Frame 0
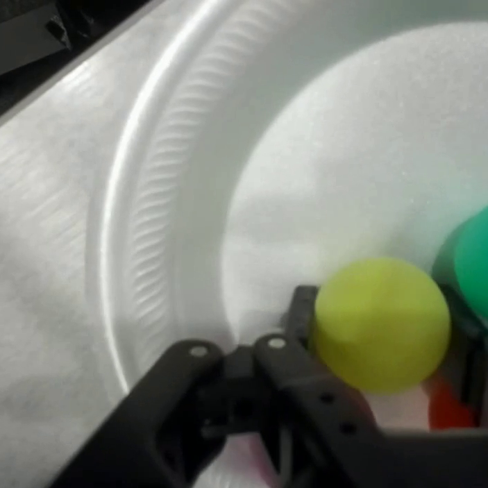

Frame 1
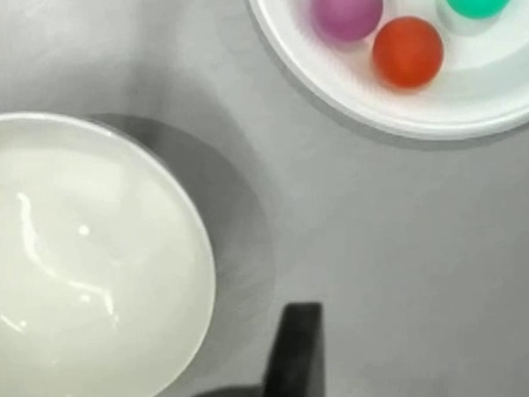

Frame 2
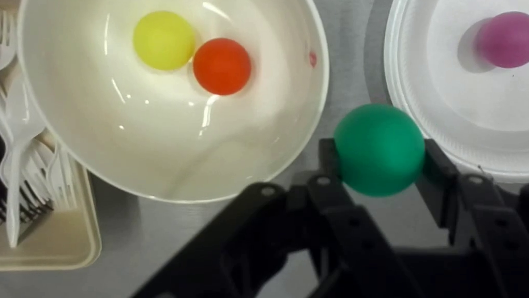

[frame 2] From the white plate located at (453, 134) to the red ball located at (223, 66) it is 7.4 inches.
